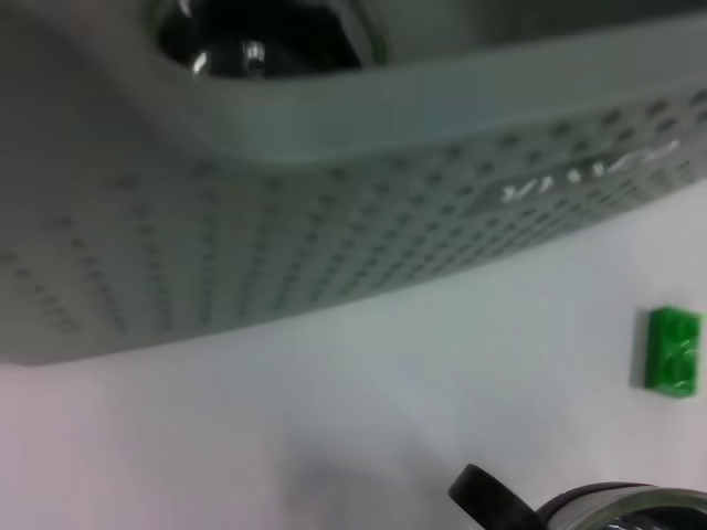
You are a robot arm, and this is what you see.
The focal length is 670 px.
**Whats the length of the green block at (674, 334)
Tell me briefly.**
Approximately 3.3 centimeters.

